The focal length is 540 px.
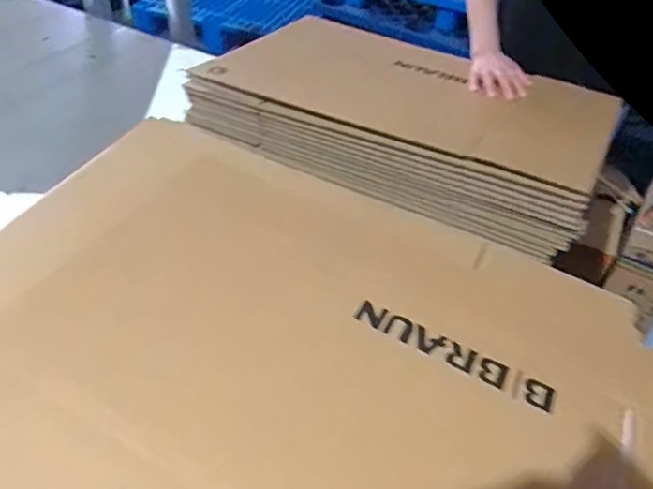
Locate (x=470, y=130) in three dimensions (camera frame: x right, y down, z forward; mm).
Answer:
(303, -239, 1134)

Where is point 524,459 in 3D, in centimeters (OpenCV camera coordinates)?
(17.8, 19.4, 49.4)

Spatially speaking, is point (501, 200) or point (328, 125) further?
point (328, 125)

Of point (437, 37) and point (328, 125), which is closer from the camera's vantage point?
point (328, 125)

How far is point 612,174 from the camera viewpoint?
2.006 m

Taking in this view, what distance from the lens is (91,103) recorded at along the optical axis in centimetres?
151.2

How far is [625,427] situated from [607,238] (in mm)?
1392

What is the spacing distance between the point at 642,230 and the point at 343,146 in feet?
4.050

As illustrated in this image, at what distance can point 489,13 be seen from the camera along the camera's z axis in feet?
3.809

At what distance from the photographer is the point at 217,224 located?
756 millimetres

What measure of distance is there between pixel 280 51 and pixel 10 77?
2.422 feet

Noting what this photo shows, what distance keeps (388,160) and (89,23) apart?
1416mm

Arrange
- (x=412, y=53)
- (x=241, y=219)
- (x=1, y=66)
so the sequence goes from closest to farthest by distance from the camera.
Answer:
(x=241, y=219)
(x=412, y=53)
(x=1, y=66)

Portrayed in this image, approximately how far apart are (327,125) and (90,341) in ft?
2.036

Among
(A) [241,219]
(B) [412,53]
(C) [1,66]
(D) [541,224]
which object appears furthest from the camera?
(C) [1,66]

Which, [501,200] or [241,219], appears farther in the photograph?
[501,200]

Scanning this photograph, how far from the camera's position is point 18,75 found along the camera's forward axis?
1405 millimetres

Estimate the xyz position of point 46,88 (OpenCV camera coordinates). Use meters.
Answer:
(-0.768, -0.428, 1.449)

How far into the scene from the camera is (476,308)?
81.7 centimetres

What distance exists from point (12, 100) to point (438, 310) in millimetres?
1181

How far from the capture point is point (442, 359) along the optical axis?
569mm

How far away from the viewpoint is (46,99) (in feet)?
4.679

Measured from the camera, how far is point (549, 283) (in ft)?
2.527
